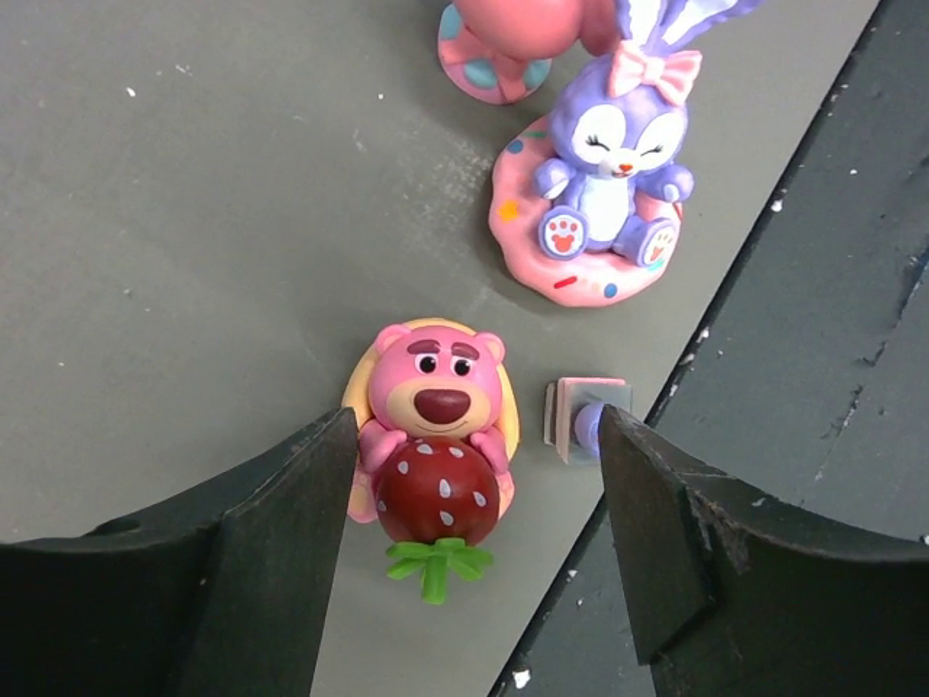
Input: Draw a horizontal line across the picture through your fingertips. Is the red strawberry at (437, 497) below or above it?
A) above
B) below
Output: B) below
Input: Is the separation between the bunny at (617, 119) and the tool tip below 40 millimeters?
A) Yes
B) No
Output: B) No
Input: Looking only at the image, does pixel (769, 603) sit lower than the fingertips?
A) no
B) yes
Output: B) yes
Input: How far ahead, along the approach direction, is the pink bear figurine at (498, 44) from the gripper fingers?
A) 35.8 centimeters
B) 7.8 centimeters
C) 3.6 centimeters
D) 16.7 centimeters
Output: B) 7.8 centimeters
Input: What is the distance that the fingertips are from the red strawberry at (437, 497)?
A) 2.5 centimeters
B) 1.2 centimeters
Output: A) 2.5 centimeters
